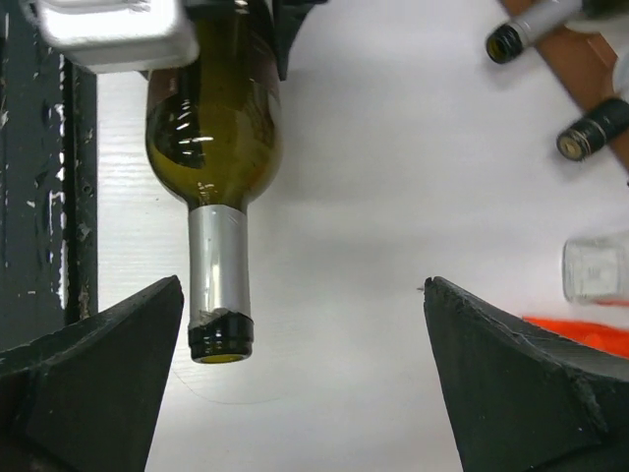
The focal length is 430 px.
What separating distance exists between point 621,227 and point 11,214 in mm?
474

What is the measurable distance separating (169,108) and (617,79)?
1.108 feet

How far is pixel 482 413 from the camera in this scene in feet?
0.33

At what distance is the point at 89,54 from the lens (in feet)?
0.41

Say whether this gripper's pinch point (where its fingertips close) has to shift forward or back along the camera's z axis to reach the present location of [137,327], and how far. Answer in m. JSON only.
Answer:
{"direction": "back", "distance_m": 0.042}

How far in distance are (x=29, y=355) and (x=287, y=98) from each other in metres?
0.28

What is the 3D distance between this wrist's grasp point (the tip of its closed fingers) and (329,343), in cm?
17.4

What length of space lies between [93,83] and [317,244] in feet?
0.68

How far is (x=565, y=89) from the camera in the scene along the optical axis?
36.6cm

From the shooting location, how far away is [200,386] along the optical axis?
0.30m

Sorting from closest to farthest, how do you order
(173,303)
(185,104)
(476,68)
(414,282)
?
(173,303)
(185,104)
(414,282)
(476,68)

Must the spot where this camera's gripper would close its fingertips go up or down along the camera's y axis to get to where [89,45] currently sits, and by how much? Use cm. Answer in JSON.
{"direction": "up", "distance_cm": 7.2}

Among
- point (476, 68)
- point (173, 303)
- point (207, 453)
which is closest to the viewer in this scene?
point (173, 303)

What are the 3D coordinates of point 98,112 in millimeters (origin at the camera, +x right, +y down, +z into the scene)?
(-161, -92, 312)

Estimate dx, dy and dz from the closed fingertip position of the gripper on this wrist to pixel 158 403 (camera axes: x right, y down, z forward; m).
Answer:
(-0.041, 0.031, -0.028)

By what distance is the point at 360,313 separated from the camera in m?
0.32

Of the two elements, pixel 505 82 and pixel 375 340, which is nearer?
pixel 375 340

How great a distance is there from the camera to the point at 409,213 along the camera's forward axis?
0.33 m

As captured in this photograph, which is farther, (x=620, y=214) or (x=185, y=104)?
(x=620, y=214)

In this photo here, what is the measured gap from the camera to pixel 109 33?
0.385 feet

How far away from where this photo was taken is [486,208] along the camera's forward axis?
34.2 centimetres

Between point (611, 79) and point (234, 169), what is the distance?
1.035ft

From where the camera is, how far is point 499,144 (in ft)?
1.15

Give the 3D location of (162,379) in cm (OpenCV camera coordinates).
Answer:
(-4.5, 4.3, 12.6)

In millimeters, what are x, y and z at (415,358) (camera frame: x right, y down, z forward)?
(75, 92, 318)

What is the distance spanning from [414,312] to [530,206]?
0.432ft
